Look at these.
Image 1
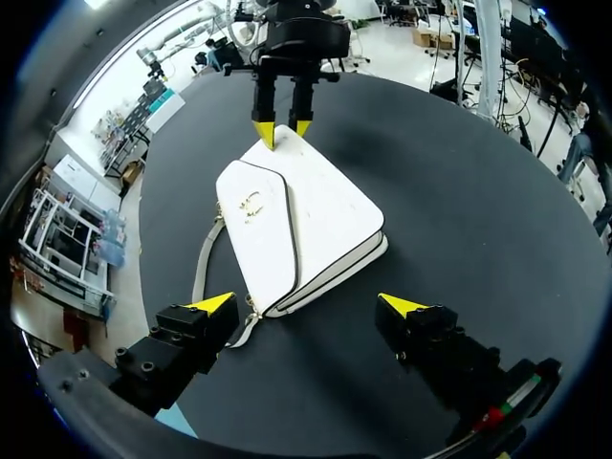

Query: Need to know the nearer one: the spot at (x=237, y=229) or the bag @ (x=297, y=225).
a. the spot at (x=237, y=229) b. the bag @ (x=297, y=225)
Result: b
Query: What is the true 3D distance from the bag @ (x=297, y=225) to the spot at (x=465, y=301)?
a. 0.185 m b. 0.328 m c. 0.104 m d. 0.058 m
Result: a
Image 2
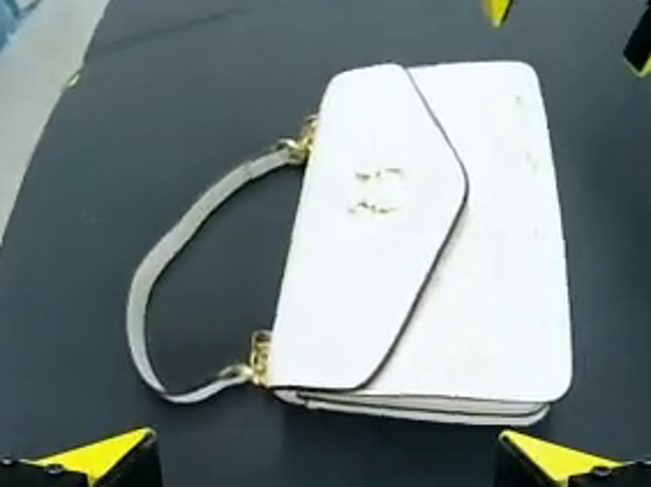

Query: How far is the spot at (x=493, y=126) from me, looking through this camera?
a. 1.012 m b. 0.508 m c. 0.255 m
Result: c
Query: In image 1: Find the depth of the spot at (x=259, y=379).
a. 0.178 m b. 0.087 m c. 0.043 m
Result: a
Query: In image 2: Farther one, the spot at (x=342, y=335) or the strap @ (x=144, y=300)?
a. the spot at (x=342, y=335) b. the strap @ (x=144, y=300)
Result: b
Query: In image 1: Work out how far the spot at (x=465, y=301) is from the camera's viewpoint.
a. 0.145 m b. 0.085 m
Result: a
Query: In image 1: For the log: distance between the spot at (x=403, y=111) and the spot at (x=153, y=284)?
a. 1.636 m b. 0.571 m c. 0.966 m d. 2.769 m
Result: b
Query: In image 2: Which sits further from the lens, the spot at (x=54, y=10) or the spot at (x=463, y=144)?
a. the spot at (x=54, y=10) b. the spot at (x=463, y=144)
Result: a
